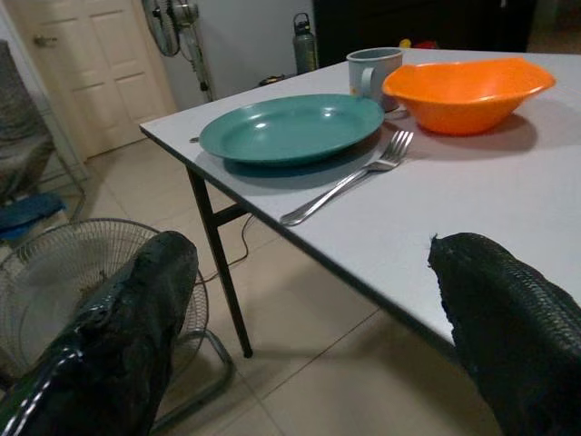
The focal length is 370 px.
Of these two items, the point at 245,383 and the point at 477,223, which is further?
the point at 245,383

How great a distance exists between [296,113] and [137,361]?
0.51 meters

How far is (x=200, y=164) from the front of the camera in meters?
0.47

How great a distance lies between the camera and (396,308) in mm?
241

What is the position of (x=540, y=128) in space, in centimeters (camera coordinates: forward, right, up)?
(43.2, 29.8, 10.3)

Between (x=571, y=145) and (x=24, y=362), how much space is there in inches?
36.06

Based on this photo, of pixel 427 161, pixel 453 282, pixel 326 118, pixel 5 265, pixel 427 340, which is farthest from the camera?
pixel 5 265

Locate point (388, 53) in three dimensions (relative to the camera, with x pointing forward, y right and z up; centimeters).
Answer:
(54.6, 14.7, 24.3)

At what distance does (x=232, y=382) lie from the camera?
0.98 metres

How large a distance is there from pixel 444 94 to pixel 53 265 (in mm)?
829

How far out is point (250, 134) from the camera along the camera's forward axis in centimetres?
50.7

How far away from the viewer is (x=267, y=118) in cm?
53.7

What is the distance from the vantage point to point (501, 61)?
48.3cm

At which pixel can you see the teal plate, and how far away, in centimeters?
[291,126], 51.6 centimeters

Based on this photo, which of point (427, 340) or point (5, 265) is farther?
point (5, 265)

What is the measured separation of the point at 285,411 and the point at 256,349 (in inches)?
8.01

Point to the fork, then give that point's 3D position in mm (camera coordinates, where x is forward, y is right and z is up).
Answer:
(350, 176), at (384, 64, 40)

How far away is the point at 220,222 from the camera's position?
776 mm

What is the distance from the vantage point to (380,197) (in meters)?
0.35
